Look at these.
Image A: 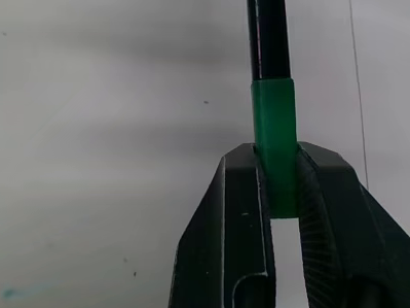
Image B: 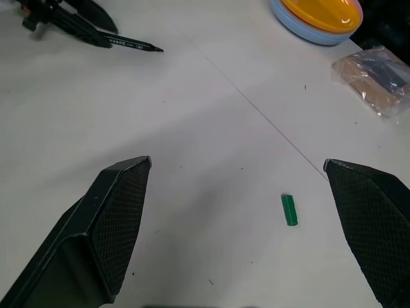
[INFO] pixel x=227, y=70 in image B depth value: 40.7 centimeters
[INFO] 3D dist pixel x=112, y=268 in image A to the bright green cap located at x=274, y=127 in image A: 11.9 centimeters
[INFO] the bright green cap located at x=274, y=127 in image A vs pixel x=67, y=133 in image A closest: the bright green cap located at x=274, y=127 in image A
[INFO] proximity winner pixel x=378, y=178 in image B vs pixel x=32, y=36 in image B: pixel x=378, y=178 in image B
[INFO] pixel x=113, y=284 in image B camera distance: 6.8 centimeters
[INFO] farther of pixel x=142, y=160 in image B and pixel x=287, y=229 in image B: pixel x=287, y=229 in image B
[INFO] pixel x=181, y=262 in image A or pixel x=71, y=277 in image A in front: pixel x=181, y=262 in image A
